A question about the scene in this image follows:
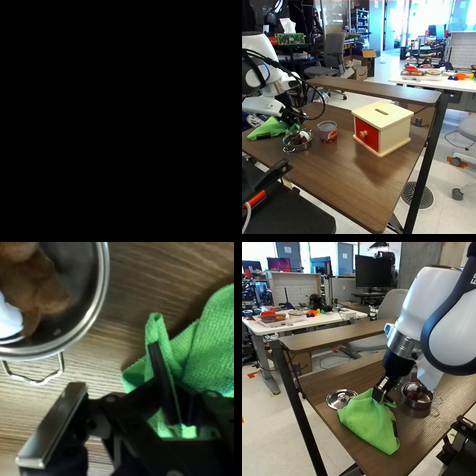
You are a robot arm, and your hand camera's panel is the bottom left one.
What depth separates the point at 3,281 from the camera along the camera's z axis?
10.8 cm

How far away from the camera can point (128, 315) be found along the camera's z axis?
148mm

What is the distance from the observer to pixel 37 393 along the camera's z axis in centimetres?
18.6

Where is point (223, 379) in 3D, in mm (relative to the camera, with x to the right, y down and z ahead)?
(65, 13, 144)

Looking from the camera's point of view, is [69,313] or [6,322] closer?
[6,322]

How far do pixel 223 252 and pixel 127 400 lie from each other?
0.312 feet

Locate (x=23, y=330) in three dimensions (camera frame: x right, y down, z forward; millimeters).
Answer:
(-48, -15, 124)

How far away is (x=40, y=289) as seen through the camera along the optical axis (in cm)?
11.5

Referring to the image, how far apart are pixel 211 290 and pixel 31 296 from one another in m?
0.101

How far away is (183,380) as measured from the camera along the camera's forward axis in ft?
0.511

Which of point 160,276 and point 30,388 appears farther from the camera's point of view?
point 30,388

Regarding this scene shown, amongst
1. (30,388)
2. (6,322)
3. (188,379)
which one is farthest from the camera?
(30,388)

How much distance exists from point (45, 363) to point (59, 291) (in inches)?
2.63

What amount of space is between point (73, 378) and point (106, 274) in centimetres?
8.4

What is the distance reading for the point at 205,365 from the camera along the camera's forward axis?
5.84 inches

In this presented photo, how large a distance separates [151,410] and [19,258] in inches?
4.05

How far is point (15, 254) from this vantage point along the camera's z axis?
102 millimetres

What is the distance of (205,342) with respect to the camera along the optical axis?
0.487ft

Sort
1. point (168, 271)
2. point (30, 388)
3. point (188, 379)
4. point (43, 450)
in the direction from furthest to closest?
1. point (30, 388)
2. point (188, 379)
3. point (168, 271)
4. point (43, 450)

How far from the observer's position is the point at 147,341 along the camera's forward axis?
0.145m

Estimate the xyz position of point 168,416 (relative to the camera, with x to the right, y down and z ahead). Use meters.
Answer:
(0.031, 0.034, 0.140)

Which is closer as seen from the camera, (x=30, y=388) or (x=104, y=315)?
(x=104, y=315)

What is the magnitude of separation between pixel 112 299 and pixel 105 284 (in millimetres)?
16
